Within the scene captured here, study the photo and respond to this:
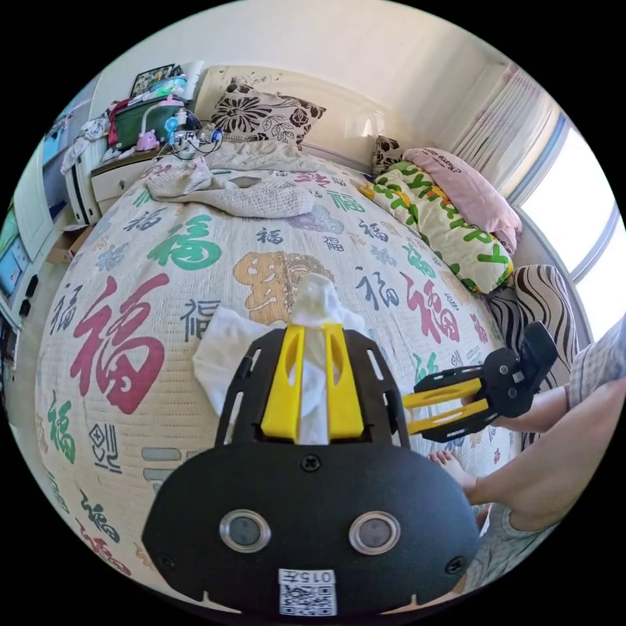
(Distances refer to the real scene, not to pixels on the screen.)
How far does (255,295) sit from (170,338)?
0.161m

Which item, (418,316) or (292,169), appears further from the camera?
(292,169)

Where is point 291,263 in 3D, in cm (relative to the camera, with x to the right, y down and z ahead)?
(-5.5, -12.0, 38.3)

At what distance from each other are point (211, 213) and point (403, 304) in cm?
55.4

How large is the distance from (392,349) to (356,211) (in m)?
0.573

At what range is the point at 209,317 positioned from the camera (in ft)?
0.862

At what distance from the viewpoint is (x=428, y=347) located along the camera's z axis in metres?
0.384

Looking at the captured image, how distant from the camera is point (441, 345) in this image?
40.5cm

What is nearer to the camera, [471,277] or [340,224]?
[340,224]

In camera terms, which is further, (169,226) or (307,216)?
(307,216)

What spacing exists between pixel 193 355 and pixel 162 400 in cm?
8.1

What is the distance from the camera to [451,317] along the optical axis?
1.632 ft

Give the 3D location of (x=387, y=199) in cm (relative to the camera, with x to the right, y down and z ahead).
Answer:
(37.0, -61.8, 78.7)

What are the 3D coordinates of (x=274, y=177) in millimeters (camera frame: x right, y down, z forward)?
(-180, -603, 629)

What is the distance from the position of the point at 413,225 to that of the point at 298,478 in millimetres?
1053

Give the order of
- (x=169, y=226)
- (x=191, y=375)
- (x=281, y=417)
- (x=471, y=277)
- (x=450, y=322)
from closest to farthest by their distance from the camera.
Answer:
(x=281, y=417)
(x=191, y=375)
(x=169, y=226)
(x=450, y=322)
(x=471, y=277)

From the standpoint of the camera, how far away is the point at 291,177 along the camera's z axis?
2.199 ft

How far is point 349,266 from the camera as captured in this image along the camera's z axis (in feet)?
1.445

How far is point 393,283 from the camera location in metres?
0.464

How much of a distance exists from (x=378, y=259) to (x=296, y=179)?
534mm

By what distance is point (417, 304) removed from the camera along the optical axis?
1.493 feet

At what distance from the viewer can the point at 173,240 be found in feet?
0.976

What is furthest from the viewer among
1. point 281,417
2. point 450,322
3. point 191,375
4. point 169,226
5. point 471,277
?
point 471,277
